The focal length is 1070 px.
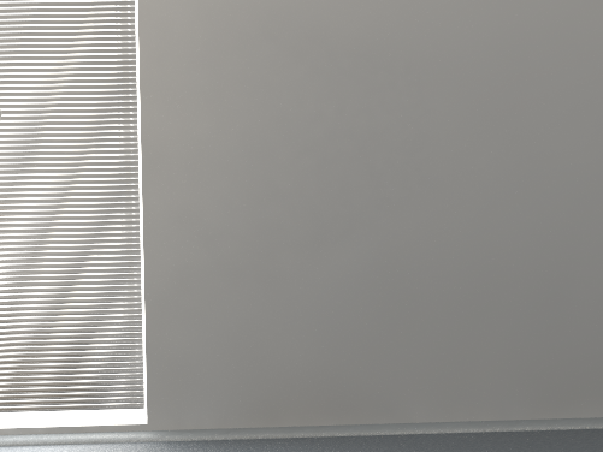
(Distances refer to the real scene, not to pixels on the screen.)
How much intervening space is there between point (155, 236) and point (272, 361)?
0.57m

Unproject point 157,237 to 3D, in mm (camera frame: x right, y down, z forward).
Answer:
(-473, 36, 3606)

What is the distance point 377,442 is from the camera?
3475 millimetres

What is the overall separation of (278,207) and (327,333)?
17.8 inches

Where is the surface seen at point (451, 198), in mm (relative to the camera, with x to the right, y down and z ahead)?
(501, -90, 3533)

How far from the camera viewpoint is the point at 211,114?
3.57 metres

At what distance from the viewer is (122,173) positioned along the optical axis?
367 centimetres

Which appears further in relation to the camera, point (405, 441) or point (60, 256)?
point (60, 256)

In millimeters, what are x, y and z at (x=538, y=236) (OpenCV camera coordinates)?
(793, 36, 3523)

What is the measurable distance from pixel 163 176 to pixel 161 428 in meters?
0.84

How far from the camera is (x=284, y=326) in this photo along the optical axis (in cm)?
360

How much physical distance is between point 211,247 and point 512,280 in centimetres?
101

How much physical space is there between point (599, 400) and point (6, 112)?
2215 millimetres

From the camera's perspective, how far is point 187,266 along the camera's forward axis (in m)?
3.61

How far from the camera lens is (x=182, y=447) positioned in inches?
139

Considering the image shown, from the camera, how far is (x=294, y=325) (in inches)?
141

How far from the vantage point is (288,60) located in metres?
3.54

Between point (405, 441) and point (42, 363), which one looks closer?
point (405, 441)

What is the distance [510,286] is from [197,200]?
3.55 feet

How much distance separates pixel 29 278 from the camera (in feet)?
12.2
